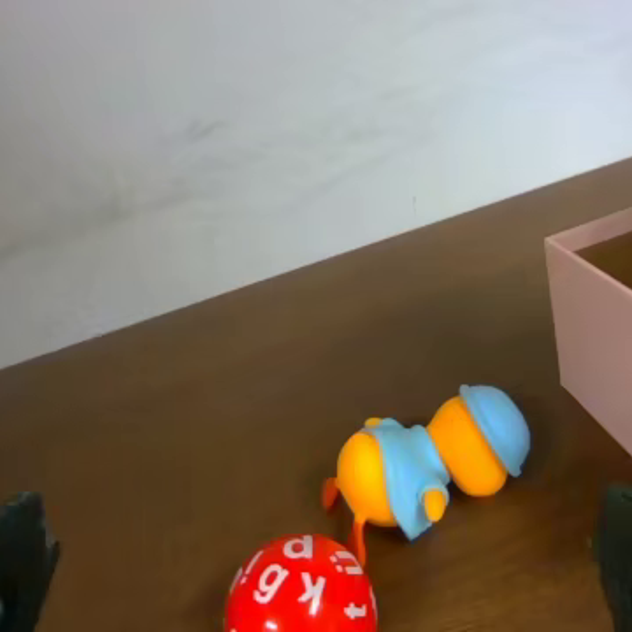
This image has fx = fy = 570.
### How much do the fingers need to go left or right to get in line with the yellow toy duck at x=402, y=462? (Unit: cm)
It comes to 3.8 cm right.

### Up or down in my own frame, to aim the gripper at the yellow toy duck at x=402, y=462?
Go down.

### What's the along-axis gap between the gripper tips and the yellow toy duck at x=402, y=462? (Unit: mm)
Looks like 155 mm.

